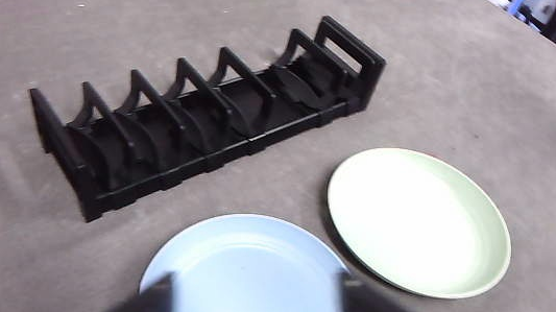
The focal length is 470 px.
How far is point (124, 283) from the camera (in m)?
0.431
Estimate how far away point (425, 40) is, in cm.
80.4
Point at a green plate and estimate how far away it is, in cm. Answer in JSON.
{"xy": [419, 223], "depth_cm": 53.2}
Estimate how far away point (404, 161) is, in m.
0.579
